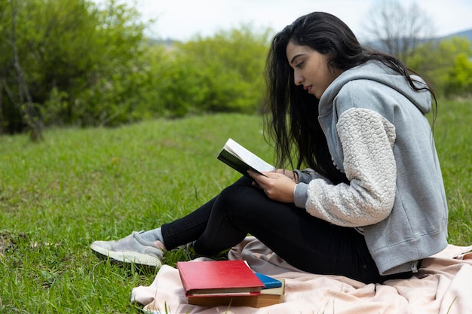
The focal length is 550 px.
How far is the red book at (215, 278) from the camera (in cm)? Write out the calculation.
Edge pixels: (180, 279), (258, 278)
Physical size ≈ 34.2 cm
Size in pixels = √((258 − 180)² + (279 − 278)²) = 78 px
Depth = focal length × physical size ÷ size in pixels = 550 × 34.2 ÷ 78 = 241.2 cm
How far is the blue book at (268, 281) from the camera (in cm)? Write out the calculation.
Edge pixels: (254, 274), (282, 284)
Physical size ≈ 12.8 cm
Size in pixels = √((282 − 254)² + (284 − 274)²) = 30 px
Depth = focal length × physical size ÷ size in pixels = 550 × 12.8 ÷ 30 = 234.7 cm
